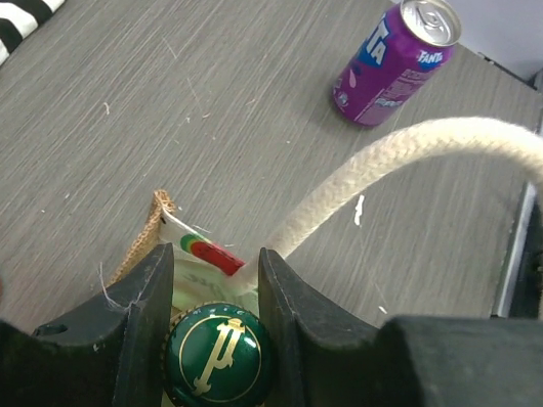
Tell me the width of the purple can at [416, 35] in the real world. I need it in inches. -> around 2 inches
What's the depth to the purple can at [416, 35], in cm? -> around 30 centimetres
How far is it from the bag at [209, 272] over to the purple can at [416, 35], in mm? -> around 255 millimetres
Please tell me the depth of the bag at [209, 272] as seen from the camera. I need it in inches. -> around 7 inches
